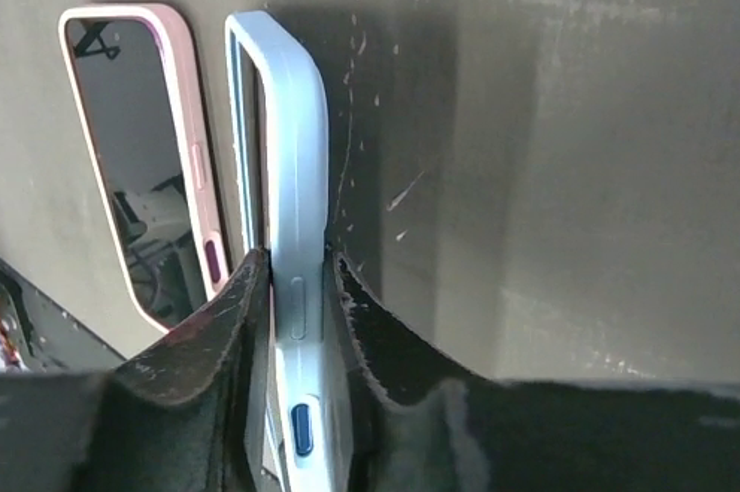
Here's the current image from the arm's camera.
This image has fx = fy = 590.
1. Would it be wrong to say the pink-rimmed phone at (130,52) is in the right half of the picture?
yes
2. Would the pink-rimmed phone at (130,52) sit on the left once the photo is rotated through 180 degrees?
no
